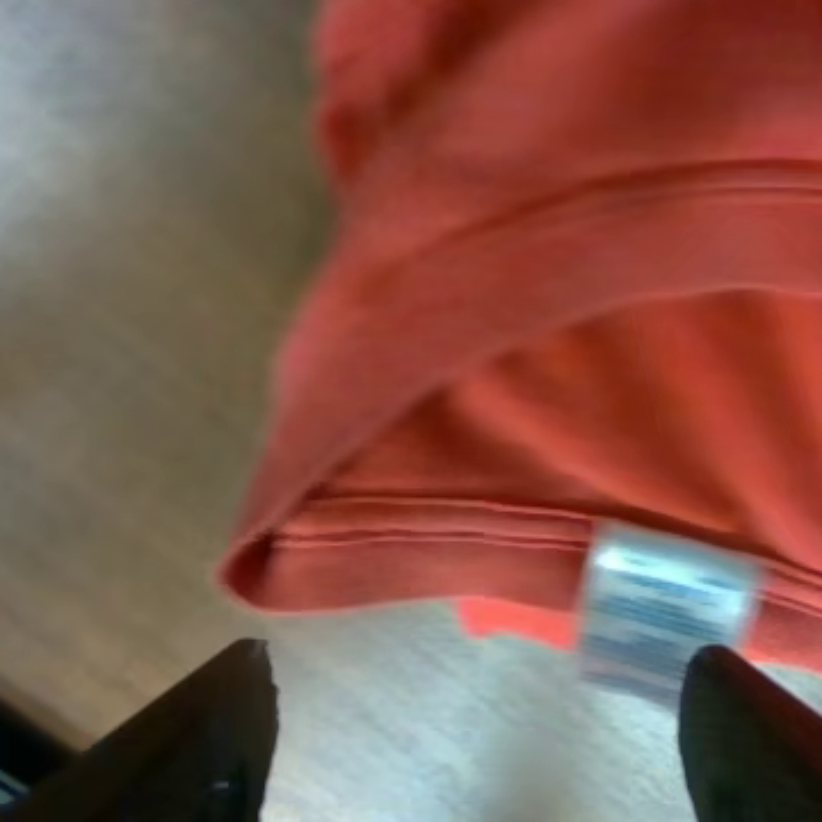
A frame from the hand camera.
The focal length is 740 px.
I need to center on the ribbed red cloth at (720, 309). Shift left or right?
Hmm, right.

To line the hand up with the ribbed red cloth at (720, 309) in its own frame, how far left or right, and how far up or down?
Shift 5.0 cm right and 2.6 cm up.

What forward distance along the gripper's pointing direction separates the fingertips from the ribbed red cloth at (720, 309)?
Around 7.8 cm forward.

